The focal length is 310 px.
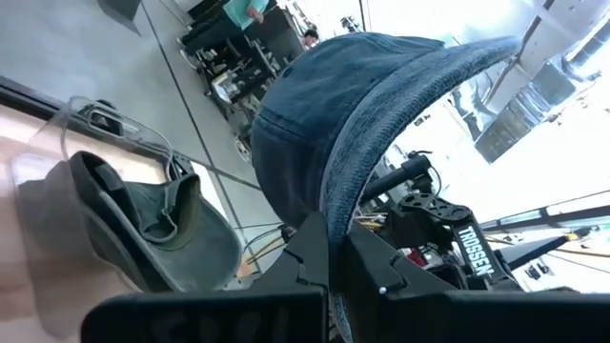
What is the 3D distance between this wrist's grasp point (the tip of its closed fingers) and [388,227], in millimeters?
454

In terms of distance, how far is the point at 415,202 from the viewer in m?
0.528

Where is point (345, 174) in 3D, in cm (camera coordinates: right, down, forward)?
(1.1, 0.0, 8.6)

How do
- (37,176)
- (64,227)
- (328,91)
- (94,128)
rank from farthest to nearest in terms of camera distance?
(94,128) > (37,176) > (64,227) > (328,91)

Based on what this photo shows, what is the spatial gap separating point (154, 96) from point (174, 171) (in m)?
2.610

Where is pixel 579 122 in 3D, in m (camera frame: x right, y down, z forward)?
(2.213, -0.421, 2.480)

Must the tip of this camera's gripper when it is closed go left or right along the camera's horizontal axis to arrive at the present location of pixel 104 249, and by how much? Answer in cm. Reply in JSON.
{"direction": "left", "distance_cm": 19.9}

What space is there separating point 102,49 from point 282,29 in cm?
188.7

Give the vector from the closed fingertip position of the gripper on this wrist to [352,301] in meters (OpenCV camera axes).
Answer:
(0.002, 0.015, -0.027)

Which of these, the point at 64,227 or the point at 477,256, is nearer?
the point at 64,227

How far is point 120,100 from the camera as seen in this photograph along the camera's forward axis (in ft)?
7.674

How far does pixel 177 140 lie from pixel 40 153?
255.0 cm

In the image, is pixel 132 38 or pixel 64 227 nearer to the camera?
pixel 64 227

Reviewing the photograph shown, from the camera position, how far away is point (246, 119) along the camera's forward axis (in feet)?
14.385

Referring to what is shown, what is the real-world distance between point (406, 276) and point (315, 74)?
93 mm

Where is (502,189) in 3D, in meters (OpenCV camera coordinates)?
(2.147, 0.164, 3.371)

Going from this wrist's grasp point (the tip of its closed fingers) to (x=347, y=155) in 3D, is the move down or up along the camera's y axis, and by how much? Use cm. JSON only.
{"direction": "up", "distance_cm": 2.4}

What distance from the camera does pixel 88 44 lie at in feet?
7.767

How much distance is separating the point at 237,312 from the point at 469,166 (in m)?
4.164

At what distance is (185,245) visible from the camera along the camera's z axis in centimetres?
37.1

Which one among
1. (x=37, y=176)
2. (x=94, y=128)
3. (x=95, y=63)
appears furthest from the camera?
(x=95, y=63)

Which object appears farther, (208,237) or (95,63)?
(95,63)

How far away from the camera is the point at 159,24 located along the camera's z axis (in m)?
4.012

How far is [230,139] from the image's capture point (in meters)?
3.964

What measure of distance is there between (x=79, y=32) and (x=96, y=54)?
189 mm

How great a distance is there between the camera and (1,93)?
1.232 feet

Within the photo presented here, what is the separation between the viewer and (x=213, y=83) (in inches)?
169.92
